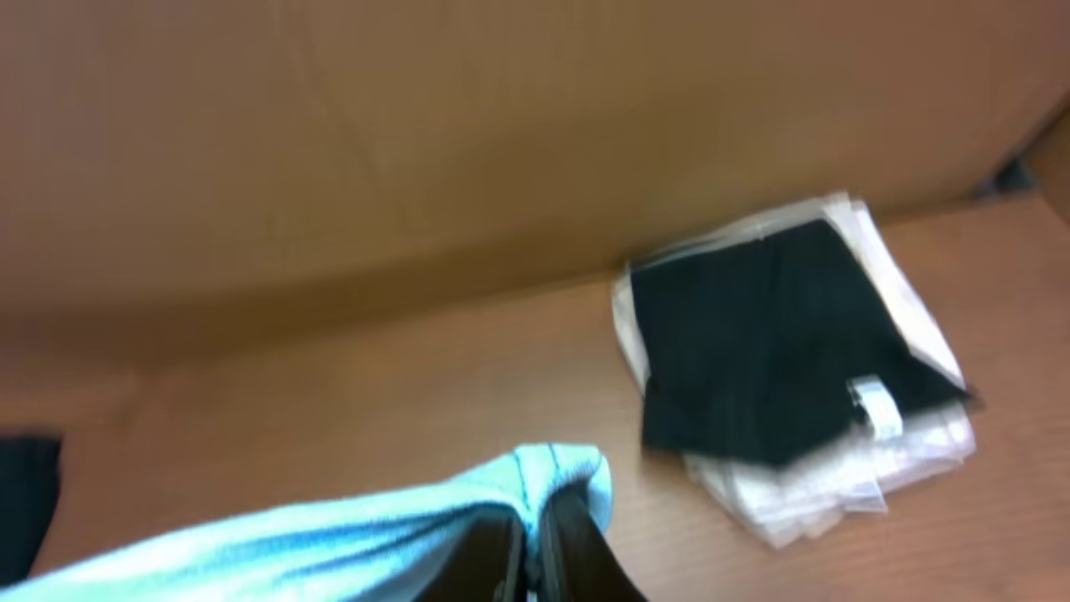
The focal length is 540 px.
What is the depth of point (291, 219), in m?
0.48
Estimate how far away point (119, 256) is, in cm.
48.1
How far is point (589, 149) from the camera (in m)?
0.47
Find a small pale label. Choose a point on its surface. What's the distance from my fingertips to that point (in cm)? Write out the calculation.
Where the fingertips would meet: at (529, 498), depth ≈ 9.5 cm
Small pale label: at (871, 395), depth ≈ 41.1 cm
Forward = object depth - fingertip depth = 41.1 - 9.5 = 31.6 cm
Right of the fingertips ≈ 26.1 cm
Down from the fingertips ≈ 3.9 cm
Total distance = √(forward² + right² + down²) = √(31.6² + 26.1² + 3.9²) = 41.2 cm
